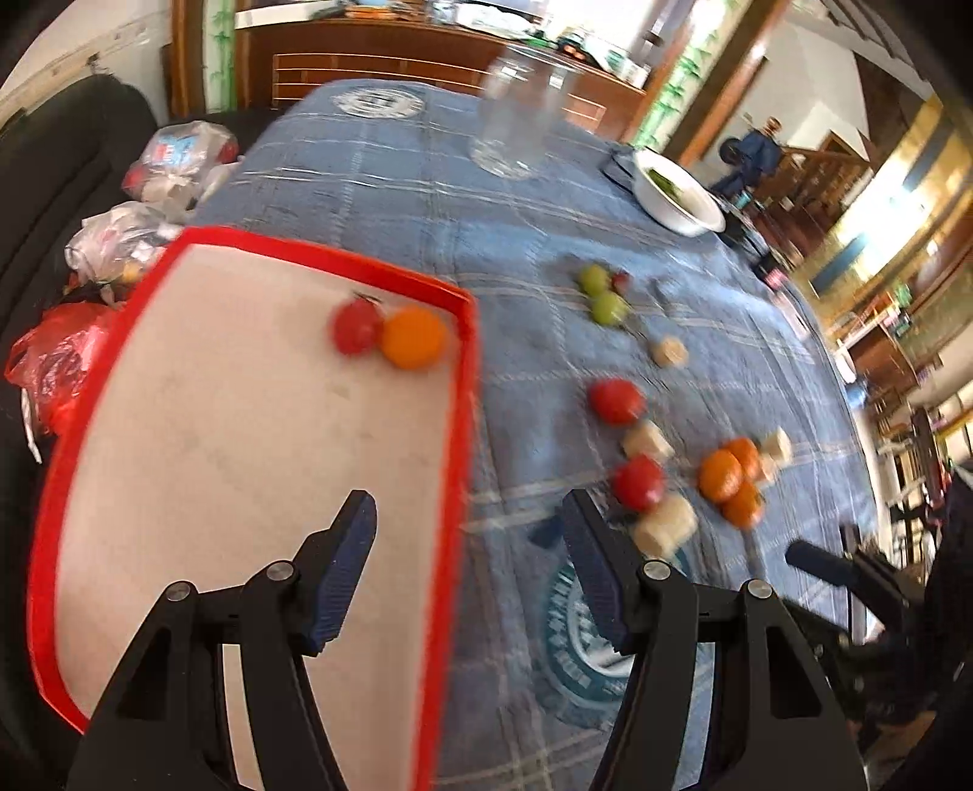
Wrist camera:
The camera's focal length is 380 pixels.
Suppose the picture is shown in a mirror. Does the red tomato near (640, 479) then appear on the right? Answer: no
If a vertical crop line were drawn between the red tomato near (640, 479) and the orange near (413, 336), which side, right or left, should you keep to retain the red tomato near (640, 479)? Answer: right
